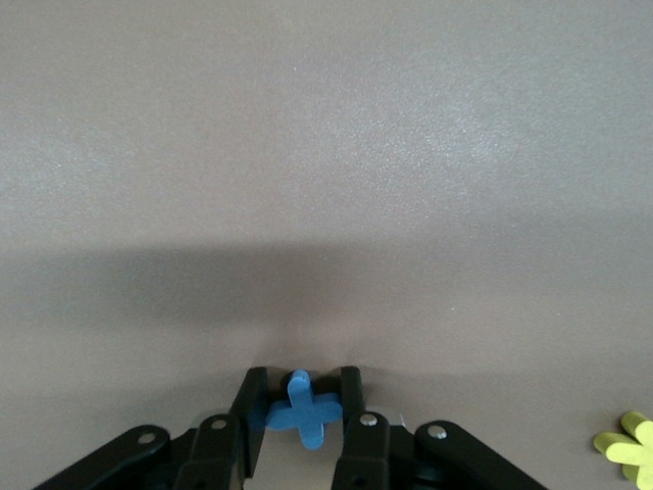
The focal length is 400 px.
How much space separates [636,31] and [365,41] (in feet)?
0.317

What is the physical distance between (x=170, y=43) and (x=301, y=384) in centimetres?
13.5

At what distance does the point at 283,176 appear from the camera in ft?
0.486

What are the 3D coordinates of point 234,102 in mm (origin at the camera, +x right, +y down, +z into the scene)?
(-35, -53, 146)

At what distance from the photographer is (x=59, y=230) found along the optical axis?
15.2 centimetres

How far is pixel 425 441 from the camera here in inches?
4.14

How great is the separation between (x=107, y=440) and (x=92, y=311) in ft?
0.176

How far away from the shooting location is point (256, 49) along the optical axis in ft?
0.472

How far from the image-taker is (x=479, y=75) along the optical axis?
14.3 centimetres

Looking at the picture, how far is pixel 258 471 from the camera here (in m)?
0.159

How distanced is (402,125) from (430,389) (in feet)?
0.335

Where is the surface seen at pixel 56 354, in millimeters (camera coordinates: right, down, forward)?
(-109, 43, 156)

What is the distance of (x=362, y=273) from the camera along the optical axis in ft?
0.495

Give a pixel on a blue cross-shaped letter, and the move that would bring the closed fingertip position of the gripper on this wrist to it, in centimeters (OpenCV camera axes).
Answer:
[303,411], offset (0.1, 0.2, -1.6)

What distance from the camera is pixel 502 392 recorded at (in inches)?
6.06
